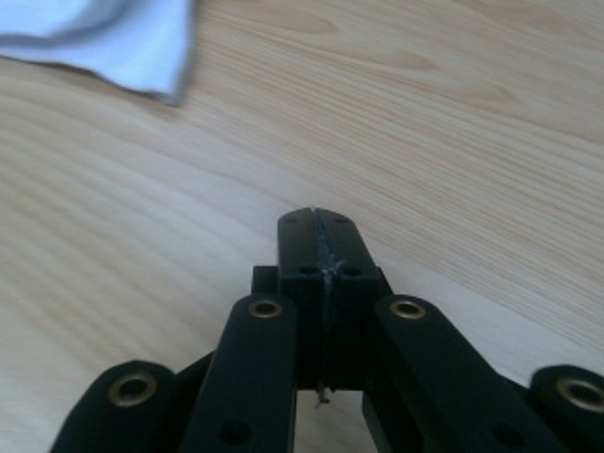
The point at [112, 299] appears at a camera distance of 12.6 cm.
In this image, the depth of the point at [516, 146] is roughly 17.0 cm.
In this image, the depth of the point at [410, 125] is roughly 17.1 cm.
